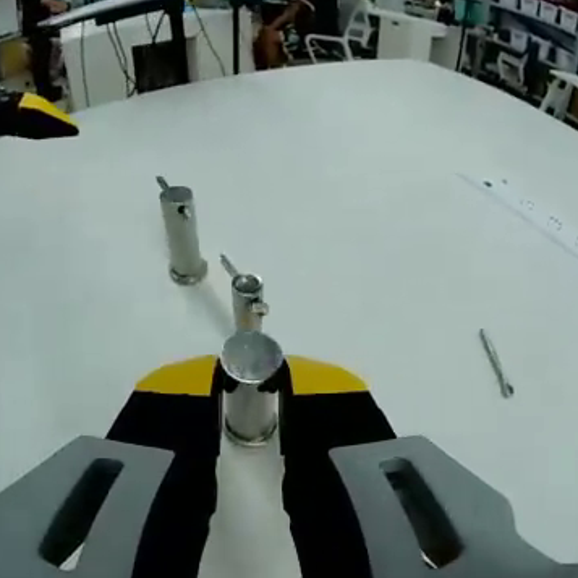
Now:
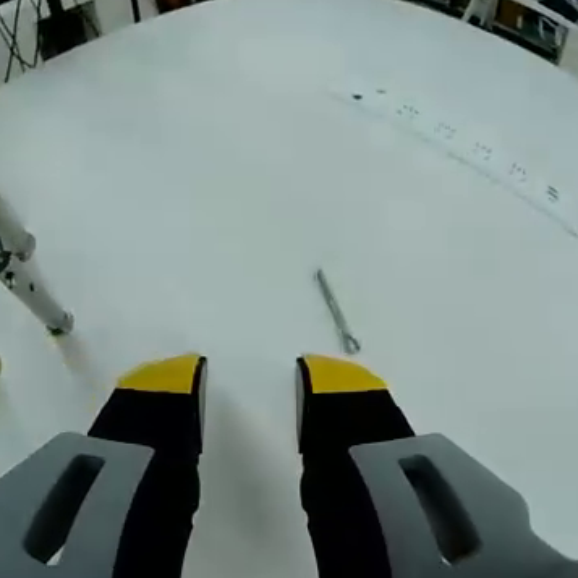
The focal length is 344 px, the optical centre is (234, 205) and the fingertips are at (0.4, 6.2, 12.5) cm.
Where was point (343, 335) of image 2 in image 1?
[502, 384]
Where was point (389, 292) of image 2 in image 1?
[528, 353]
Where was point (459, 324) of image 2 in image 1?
[571, 383]
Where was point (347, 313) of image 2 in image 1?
[503, 367]
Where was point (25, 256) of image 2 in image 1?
[194, 280]
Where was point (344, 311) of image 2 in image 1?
[501, 365]
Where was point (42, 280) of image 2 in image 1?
[219, 309]
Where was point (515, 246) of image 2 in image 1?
out of view
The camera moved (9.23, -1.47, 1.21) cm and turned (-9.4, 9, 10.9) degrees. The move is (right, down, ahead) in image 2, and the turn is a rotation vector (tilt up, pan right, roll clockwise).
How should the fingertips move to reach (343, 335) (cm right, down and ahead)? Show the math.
Match in image 1: (502, 384)
Lens distortion: too large to triangulate
Depth ≈ 16.2 cm
Right of the camera ≈ 5.6 cm
Down from the camera ≈ 6.7 cm
From the fingertips = (right, down, depth) − fingertips = (5.6, 6.7, 16.2) − (0.4, 6.2, 12.5) = (5.2, 0.5, 3.7) cm
Is that point where the fingertips would close? no
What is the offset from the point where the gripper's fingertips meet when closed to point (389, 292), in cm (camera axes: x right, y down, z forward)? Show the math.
Match in image 1: (528, 353)
Lens distortion: too large to triangulate
Depth ≈ 17.6 cm
Right of the camera ≈ 8.8 cm
Down from the camera ≈ 4.9 cm
From the fingertips = (right, down, depth) − fingertips = (8.8, 4.9, 17.6) − (0.4, 6.2, 12.5) = (8.4, -1.3, 5.1) cm
Is that point where the fingertips would close? no
